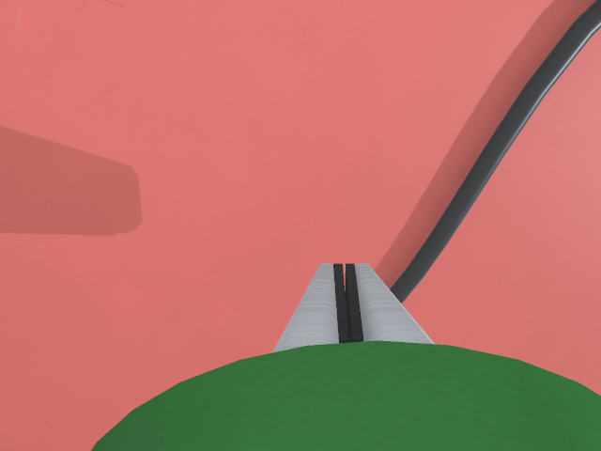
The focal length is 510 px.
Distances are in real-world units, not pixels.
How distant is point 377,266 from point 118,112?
8.8cm

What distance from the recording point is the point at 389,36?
0.411ft

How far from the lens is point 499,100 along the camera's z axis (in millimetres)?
140

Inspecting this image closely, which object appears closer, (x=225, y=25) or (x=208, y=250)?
(x=225, y=25)

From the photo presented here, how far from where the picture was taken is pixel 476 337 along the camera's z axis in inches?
7.30

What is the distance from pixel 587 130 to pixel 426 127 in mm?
51

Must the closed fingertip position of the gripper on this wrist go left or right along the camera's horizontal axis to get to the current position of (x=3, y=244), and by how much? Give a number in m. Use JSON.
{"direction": "left", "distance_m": 0.089}

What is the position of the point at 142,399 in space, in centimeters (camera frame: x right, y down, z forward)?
(-5.3, 5.8, 17.0)

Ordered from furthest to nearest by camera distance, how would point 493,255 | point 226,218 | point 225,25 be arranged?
point 493,255
point 226,218
point 225,25

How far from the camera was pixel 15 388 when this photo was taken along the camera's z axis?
0.157 meters

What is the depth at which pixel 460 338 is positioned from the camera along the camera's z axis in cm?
18.4

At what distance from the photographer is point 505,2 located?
0.416ft

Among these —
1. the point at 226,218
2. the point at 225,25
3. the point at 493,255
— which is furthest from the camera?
the point at 493,255

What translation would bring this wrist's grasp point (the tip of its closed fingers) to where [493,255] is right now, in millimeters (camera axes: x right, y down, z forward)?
(53, -7, 41)

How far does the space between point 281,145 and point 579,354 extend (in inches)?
6.01

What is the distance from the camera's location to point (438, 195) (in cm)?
15.2

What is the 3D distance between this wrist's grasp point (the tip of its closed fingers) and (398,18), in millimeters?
69

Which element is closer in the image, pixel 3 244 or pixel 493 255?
pixel 3 244

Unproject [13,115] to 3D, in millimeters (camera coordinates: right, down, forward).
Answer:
(-67, -26, 118)

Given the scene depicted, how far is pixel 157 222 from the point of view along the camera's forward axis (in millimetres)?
138

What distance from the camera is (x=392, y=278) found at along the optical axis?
0.538 feet

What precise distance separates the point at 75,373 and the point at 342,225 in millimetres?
95

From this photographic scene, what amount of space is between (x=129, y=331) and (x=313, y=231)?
2.52 inches

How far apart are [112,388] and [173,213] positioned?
0.068 meters

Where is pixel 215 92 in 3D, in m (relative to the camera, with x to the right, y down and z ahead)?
(-0.021, -0.033, 0.124)

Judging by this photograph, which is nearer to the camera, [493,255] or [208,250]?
[208,250]
